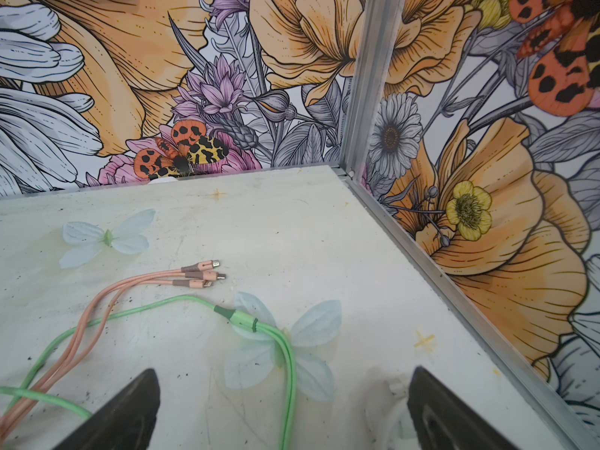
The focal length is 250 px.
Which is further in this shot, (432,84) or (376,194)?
(376,194)

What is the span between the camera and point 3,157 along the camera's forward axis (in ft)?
1.094

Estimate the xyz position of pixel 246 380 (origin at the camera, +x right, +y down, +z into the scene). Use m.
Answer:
(-0.041, 0.110, 0.185)

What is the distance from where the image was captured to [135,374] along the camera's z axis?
18.0cm

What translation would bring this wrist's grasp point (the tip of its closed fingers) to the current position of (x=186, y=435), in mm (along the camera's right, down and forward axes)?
(-70, 75, 64)

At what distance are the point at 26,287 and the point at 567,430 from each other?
517 millimetres

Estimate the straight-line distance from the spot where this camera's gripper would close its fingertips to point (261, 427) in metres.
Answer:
0.105

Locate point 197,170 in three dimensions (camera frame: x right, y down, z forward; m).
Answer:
(-0.183, -0.090, 0.439)

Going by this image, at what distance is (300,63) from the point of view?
401mm

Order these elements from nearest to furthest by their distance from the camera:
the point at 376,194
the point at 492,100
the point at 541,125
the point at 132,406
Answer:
the point at 132,406
the point at 541,125
the point at 492,100
the point at 376,194

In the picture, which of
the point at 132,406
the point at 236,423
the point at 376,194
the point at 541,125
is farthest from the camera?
the point at 376,194

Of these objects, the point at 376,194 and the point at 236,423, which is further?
the point at 376,194

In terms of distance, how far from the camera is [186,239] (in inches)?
11.48

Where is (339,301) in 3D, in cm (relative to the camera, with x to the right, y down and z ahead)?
(3.8, 7.0, 24.6)

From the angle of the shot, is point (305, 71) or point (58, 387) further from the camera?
point (305, 71)

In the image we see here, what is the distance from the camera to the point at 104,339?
0.648ft

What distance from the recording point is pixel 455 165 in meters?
0.323

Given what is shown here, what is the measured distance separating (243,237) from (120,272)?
13.3 centimetres

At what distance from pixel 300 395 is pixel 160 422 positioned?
0.320 ft

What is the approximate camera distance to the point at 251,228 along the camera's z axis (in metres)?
0.316

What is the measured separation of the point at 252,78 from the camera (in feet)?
1.276

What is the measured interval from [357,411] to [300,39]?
17.01 inches

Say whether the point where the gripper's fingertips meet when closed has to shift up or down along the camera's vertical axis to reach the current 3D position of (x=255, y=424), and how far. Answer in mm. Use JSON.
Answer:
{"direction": "down", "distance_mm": 72}

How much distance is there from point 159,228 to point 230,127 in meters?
0.202

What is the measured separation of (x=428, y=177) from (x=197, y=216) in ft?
1.049

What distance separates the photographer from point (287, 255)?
286mm

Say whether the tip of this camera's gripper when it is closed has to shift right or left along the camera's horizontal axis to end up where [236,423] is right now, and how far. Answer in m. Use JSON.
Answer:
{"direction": "left", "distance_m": 0.038}
